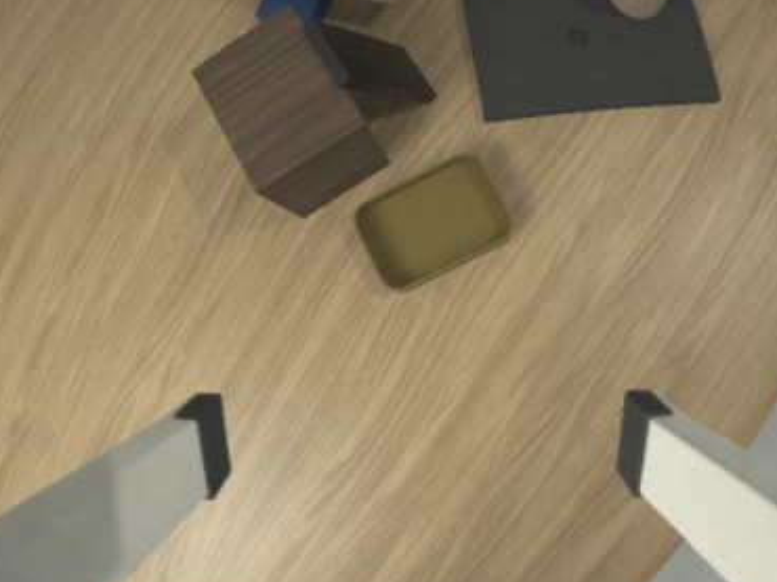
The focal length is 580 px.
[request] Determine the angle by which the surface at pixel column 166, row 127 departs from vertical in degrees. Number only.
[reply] 90
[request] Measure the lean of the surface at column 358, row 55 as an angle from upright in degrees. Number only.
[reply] 26
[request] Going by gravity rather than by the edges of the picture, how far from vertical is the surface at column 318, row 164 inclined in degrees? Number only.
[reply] 1
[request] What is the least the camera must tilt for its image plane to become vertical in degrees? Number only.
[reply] 80
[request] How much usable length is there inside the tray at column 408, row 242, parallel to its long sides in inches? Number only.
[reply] 4
